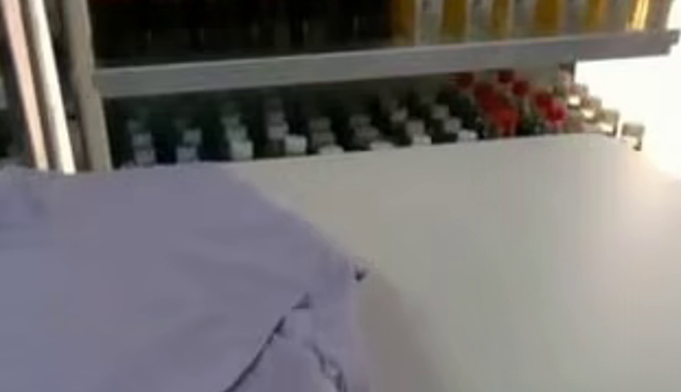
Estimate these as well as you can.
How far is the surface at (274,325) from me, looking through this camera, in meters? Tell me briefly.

Along the camera's viewing axis, the surface at (274,325) is 0.336m out.

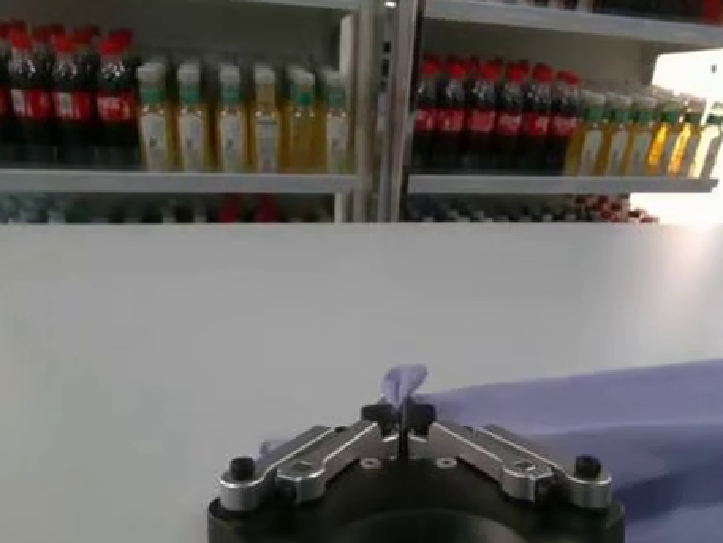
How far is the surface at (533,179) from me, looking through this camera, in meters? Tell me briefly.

Along the camera's viewing axis, the surface at (533,179) is 1.226m out.

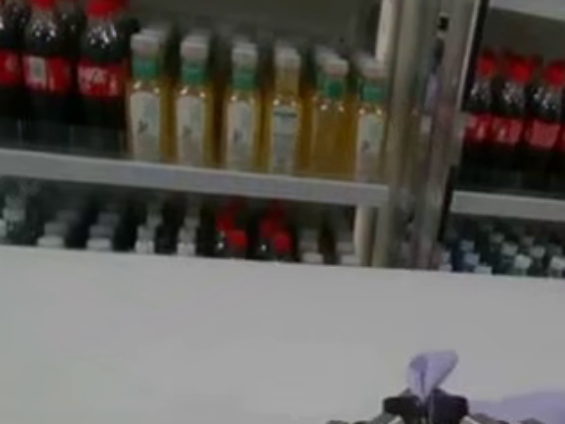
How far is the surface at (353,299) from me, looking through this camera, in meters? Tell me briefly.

Along the camera's viewing axis, the surface at (353,299) is 0.449m out.

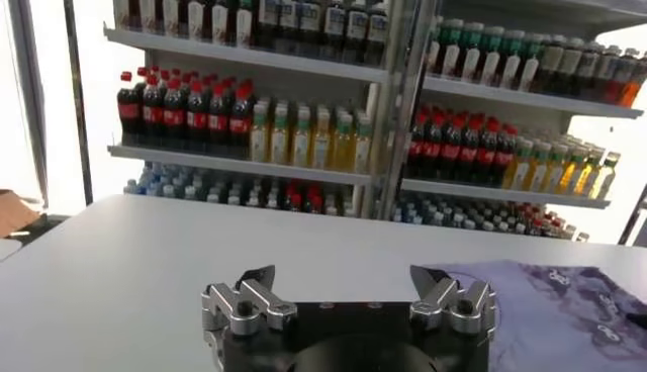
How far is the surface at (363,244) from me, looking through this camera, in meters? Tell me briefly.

Along the camera's viewing axis, the surface at (363,244) is 0.581m out.

